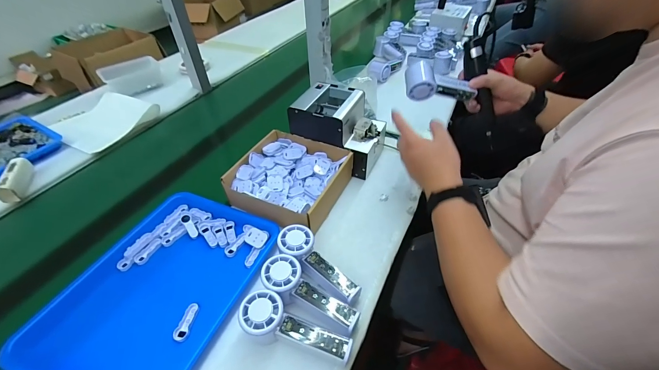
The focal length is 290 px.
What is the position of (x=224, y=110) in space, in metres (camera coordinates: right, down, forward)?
(-0.382, -0.272, 1.066)

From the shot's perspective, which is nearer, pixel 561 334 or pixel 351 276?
pixel 561 334

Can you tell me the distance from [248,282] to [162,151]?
25.24 inches

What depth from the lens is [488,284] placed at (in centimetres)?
32.8

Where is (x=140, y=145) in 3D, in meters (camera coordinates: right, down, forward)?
(-0.533, -0.112, 0.821)

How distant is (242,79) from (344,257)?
84.6 cm

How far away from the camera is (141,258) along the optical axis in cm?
50.5

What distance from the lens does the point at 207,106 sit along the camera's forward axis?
999mm

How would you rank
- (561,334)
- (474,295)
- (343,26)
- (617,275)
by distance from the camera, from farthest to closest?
(343,26) → (474,295) → (561,334) → (617,275)

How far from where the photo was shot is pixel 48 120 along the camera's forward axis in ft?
2.595

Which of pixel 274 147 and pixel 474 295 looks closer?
pixel 474 295

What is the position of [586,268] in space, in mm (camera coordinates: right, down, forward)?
(220, 72, 250)

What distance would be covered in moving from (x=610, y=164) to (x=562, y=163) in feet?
0.167

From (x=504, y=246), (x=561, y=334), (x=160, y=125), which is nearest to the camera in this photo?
(x=561, y=334)

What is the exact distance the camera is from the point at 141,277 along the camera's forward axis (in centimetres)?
49.5

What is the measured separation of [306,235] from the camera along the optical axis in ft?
1.550

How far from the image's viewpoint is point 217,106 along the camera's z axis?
3.396 ft

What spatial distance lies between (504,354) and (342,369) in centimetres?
19.4

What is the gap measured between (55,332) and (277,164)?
427mm

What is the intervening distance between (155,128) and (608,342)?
3.284ft

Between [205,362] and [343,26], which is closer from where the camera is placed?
[205,362]

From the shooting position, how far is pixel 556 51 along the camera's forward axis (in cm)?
78.2

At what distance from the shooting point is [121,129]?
781 millimetres
